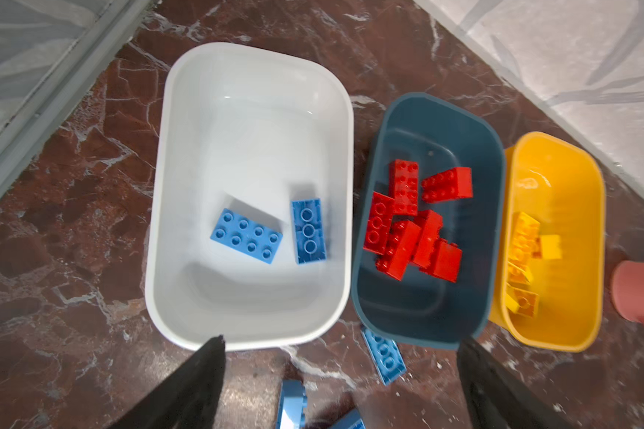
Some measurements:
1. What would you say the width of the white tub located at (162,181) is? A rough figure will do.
16 centimetres or so.
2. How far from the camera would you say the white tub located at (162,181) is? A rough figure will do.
Estimated at 19 centimetres.
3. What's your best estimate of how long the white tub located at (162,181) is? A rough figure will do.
I'd guess 25 centimetres.
